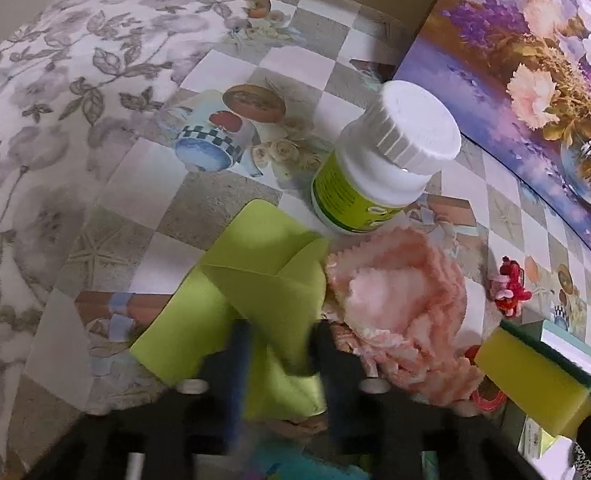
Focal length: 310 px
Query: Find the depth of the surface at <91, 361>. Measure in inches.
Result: approx. 5.5 in
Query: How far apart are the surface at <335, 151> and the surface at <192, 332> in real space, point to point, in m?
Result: approx. 0.132 m
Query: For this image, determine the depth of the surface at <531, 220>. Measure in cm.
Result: approx. 30.1 cm
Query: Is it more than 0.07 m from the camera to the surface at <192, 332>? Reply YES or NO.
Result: YES
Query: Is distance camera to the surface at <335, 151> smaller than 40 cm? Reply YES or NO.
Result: YES
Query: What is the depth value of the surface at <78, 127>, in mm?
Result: approx. 188 mm
